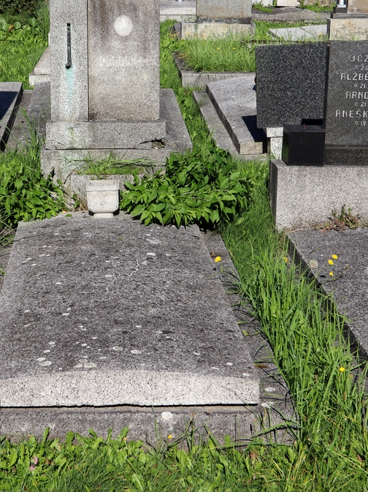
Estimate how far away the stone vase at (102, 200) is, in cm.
518.8
